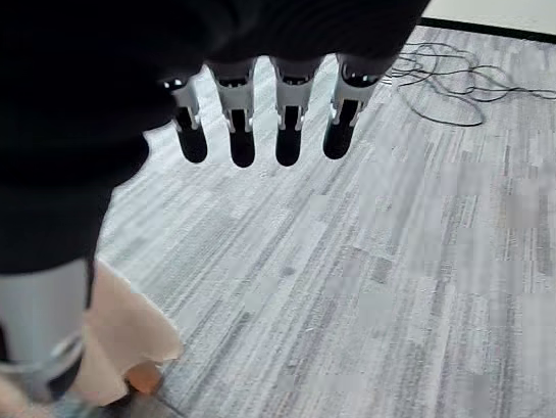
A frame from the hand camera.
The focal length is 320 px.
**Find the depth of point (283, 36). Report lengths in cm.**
7.2cm

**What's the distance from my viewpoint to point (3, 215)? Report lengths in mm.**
70mm

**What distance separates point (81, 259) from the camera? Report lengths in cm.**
9.1cm

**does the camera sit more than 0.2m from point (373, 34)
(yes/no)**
no

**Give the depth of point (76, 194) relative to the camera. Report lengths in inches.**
2.9in

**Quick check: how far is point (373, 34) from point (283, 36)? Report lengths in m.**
0.021m

